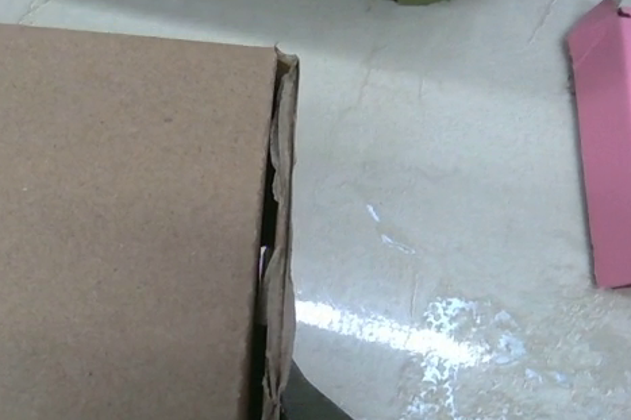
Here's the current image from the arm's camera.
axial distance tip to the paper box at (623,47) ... 15.0 centimeters
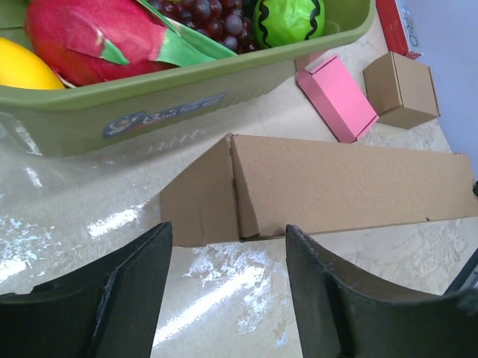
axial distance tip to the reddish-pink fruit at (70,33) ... 14.1 centimeters
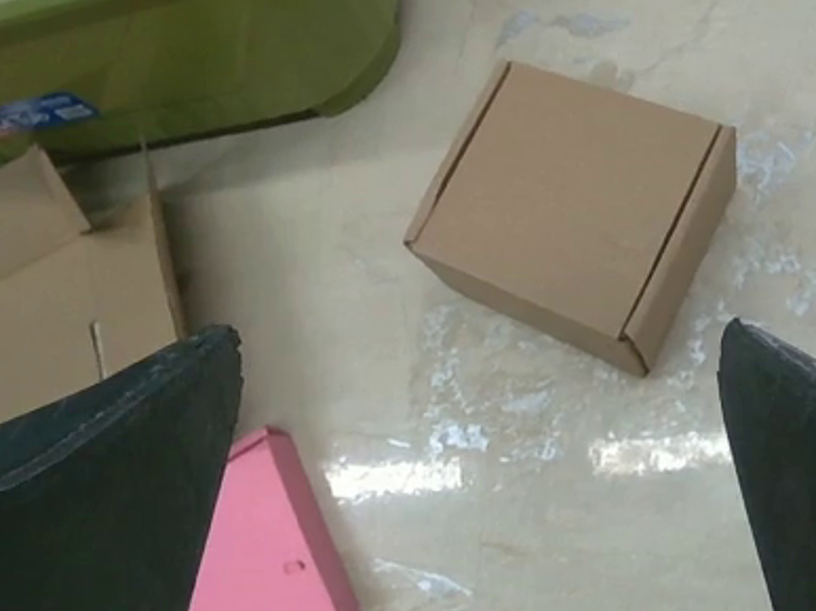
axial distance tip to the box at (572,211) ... 15.2 centimeters
